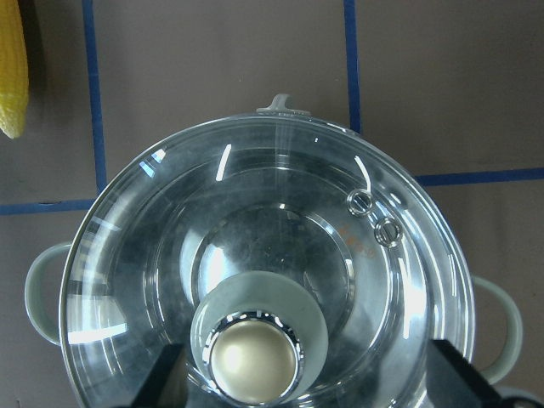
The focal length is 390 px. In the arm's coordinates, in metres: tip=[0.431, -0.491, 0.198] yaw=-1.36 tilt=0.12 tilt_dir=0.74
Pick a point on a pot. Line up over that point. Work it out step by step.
Pot: pixel (259, 218)
Spot straight below the gripper: (303, 330)
Error right in the picture ≈ -0.032 m
Error up in the picture ≈ 0.049 m
Picture right, in the arm's axes = (cos(yaw), sin(yaw)) = (cos(-1.36), sin(-1.36)) = (0.209, -0.978)
Picture up, in the arm's axes = (-sin(yaw), cos(yaw)) = (0.978, 0.209)
Move = error right × picture right + error up × picture up = -0.032 × (0.209, -0.978) + 0.049 × (0.978, 0.209) = (0.041, 0.042) m
Goal = tip + move = (0.431, -0.491) + (0.041, 0.042) = (0.472, -0.449) m
Distance to move = √(0.041² + 0.042²) = 0.059 m
Already lined up (within 0.02 m)? 0.059 ≥ 0.02, so no
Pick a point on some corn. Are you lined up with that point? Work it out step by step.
Corn: pixel (14, 68)
Spot straight below the gripper: (303, 330)
Error right in the picture ≈ -0.248 m
Error up in the picture ≈ 0.183 m
Picture right, in the arm's axes = (cos(yaw), sin(yaw)) = (cos(-1.36), sin(-1.36)) = (0.209, -0.978)
Picture up, in the arm's axes = (-sin(yaw), cos(yaw)) = (0.978, 0.209)
Move = error right × picture right + error up × picture up = -0.248 × (0.209, -0.978) + 0.183 × (0.978, 0.209) = (0.127, 0.281) m
Goal = tip + move = (0.431, -0.491) + (0.127, 0.281) = (0.558, -0.210) m
Distance to move = √(0.127² + 0.281²) = 0.308 m
Lined up (within 0.02 m)? 0.308 ≥ 0.02, so no
